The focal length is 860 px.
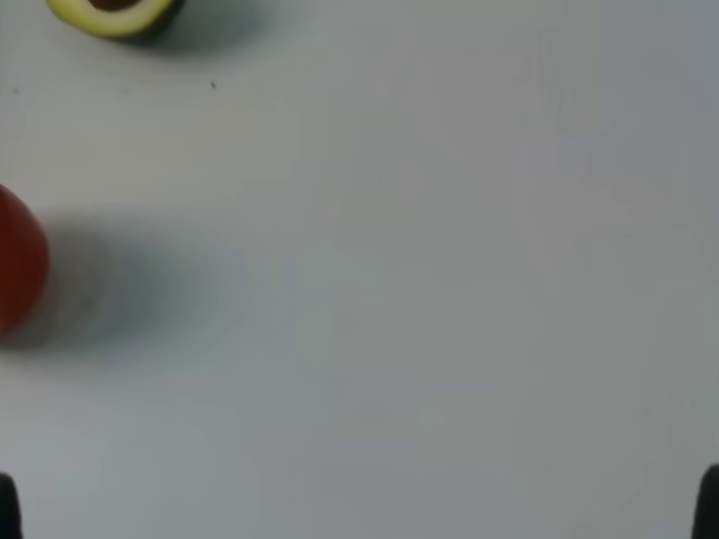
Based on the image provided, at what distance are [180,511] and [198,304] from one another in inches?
3.97

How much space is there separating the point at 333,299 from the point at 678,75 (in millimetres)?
223

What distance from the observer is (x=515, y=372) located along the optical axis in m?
0.417

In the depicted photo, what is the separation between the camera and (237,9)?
19.56 inches

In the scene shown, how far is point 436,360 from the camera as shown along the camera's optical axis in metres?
0.420

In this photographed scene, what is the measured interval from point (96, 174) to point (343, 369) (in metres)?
0.173

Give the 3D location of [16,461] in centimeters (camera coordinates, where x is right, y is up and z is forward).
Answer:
(-16.3, -9.2, 40.9)

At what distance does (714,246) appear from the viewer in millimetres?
438

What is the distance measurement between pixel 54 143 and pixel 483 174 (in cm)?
23.3

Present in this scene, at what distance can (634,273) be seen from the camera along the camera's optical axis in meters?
0.434

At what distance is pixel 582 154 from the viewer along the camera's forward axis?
1.501 ft

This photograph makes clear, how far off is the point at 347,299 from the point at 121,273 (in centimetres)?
11.8

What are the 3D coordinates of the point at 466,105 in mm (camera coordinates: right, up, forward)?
(58, 89, 470)

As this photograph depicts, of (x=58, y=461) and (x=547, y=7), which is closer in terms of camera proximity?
(x=58, y=461)

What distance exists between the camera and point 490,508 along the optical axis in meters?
0.395

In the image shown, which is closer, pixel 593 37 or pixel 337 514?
pixel 337 514

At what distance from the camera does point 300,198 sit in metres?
0.453

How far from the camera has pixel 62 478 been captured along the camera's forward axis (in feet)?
1.330

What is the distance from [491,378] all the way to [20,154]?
279 mm

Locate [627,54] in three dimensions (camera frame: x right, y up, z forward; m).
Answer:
(0.146, 0.117, 0.478)
